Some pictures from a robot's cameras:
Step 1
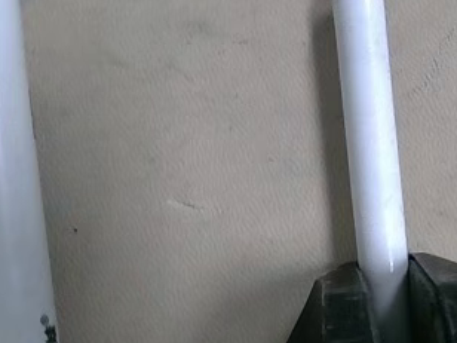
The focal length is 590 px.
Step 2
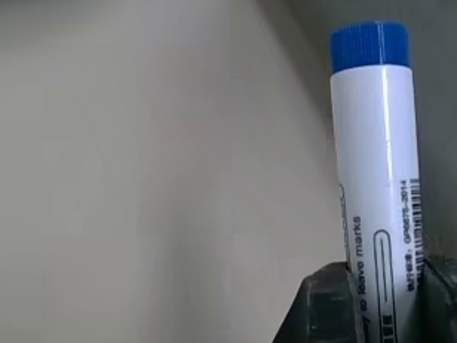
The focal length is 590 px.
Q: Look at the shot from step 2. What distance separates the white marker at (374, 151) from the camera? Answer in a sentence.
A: As far as I can tell, the white marker at (374, 151) is 9.3cm from the camera.
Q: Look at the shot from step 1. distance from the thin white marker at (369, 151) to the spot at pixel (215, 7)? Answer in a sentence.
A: From the thin white marker at (369, 151) to the spot at pixel (215, 7) it is 4.1cm.
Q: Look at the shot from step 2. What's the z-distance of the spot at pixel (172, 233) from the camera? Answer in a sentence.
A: Measured from the camera, the spot at pixel (172, 233) is 18.9cm away.
